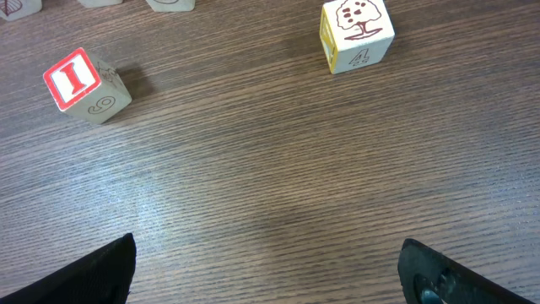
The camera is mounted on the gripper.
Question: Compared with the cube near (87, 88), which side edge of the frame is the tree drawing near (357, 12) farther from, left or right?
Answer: left

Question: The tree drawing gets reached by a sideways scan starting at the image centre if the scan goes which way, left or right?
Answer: right

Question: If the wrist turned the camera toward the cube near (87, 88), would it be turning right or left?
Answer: left

